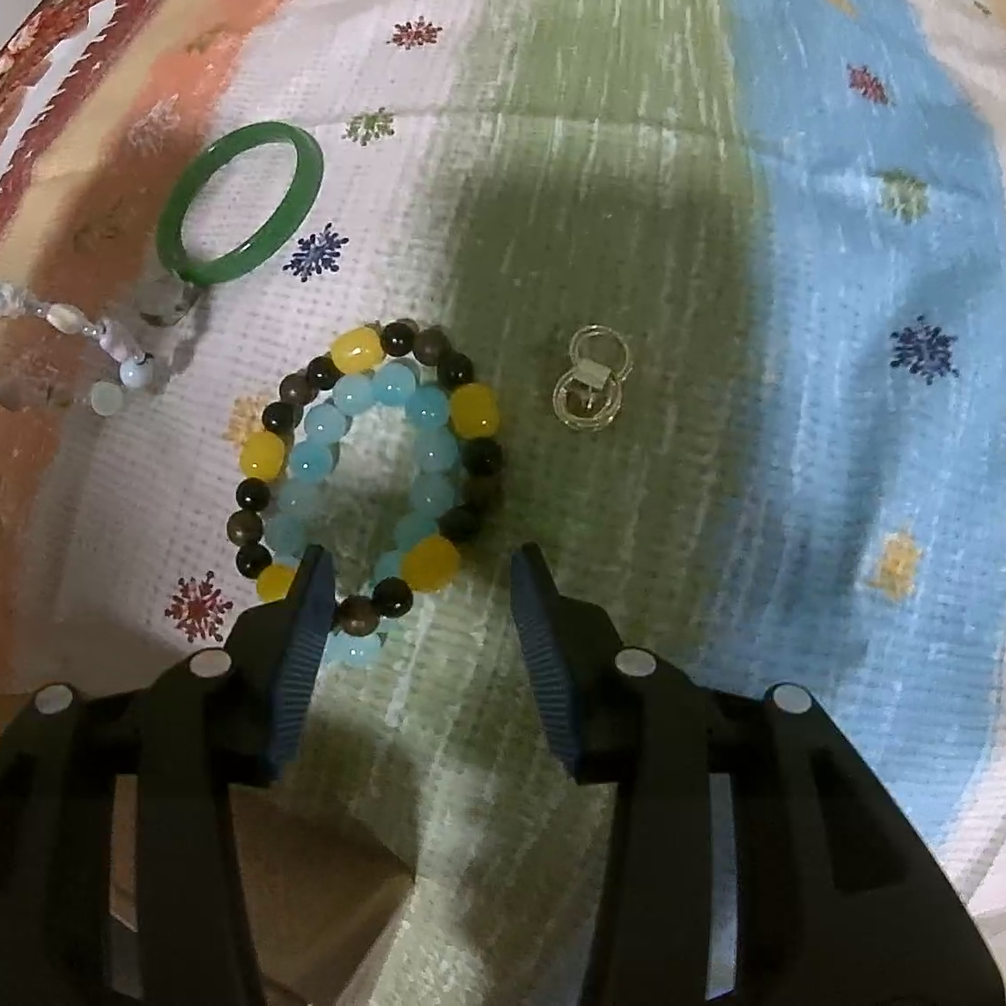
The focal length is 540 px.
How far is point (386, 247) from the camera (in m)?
0.159
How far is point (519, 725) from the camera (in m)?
0.117
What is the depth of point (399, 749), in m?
0.123
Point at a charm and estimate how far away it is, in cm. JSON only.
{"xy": [589, 391], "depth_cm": 13.2}
